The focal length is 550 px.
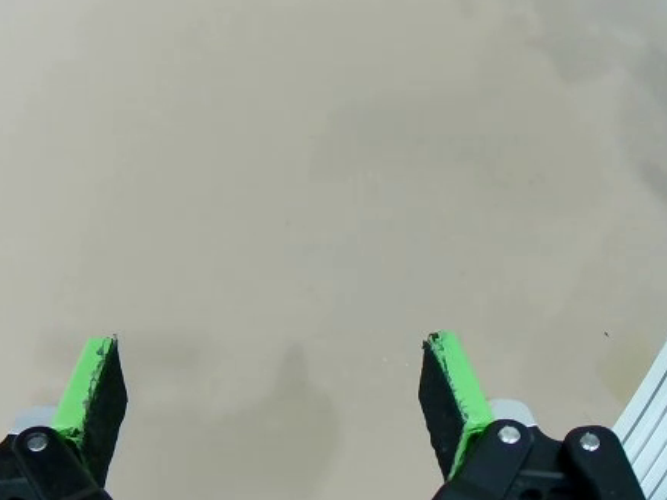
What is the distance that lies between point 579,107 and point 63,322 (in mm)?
339

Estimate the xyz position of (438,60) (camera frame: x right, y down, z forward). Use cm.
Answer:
(6.5, -11.3, 31.6)

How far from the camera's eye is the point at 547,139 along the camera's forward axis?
32.6cm

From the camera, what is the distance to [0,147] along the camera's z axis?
0.260m

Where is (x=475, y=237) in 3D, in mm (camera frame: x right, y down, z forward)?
(81, -7, 310)

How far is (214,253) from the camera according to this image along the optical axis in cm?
27.9

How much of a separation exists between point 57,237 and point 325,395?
164mm

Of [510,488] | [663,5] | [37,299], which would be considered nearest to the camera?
[510,488]

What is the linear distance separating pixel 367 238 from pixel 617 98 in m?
0.213

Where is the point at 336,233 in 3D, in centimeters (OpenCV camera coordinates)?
(0.2, -0.8, 29.3)

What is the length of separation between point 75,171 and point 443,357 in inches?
8.74

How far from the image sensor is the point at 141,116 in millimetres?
278

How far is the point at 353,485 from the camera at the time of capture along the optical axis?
0.283 m

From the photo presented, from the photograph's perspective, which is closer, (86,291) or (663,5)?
(86,291)

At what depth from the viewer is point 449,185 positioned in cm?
30.9

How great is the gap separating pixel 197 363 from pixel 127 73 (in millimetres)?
161

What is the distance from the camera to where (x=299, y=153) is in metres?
0.293

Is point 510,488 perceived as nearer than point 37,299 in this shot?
Yes

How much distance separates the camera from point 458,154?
0.312 metres

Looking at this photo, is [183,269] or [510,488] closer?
[510,488]

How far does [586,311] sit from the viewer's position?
1.055ft

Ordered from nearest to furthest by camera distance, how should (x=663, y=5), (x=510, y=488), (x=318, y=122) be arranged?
(x=510, y=488)
(x=318, y=122)
(x=663, y=5)

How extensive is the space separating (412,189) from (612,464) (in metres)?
0.225
